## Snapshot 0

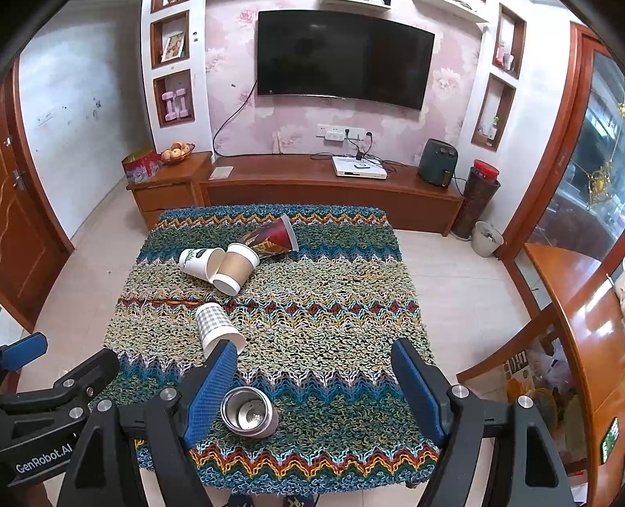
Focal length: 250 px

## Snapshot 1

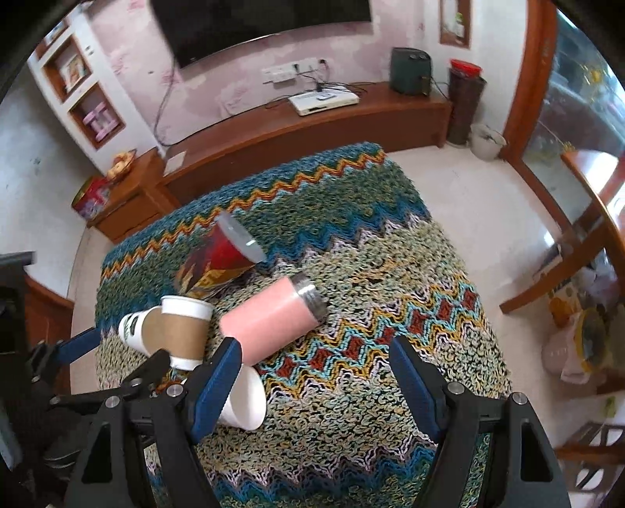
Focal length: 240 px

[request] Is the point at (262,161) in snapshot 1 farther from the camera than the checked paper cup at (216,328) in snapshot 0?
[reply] yes
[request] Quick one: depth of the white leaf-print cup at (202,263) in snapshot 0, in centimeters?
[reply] approximately 44.1 cm
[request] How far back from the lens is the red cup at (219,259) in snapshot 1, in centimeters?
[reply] approximately 26.8 cm
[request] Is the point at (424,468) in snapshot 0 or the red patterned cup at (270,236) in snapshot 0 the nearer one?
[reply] the point at (424,468) in snapshot 0
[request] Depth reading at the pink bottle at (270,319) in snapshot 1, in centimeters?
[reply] approximately 23.3 cm
